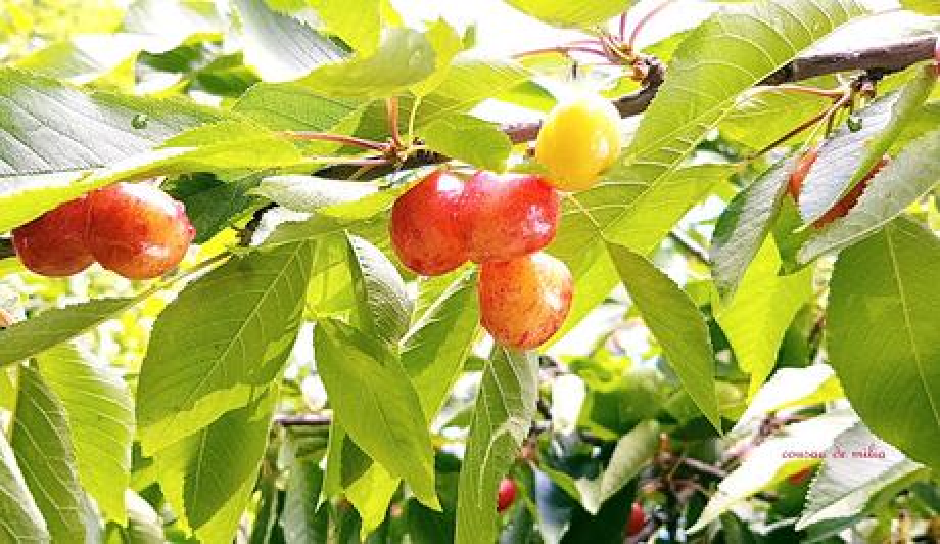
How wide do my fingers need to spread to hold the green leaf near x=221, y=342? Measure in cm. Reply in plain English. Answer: About 3.2 cm across.
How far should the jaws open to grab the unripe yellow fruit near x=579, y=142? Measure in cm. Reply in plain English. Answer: Looks like 2.3 cm.
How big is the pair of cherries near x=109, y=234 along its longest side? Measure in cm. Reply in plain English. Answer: I'd guess 4.2 cm.
